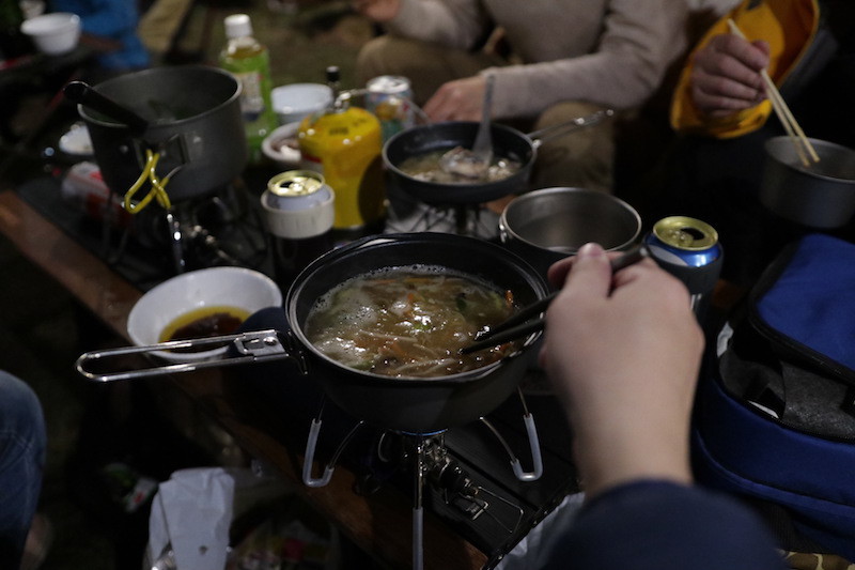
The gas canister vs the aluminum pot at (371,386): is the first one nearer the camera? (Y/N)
N

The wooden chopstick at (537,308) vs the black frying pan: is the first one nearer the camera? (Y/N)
Y

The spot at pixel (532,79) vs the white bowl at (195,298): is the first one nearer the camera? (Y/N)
N

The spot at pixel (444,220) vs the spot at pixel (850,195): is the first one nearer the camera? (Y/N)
N

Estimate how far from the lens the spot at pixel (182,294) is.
approximately 86.1 cm

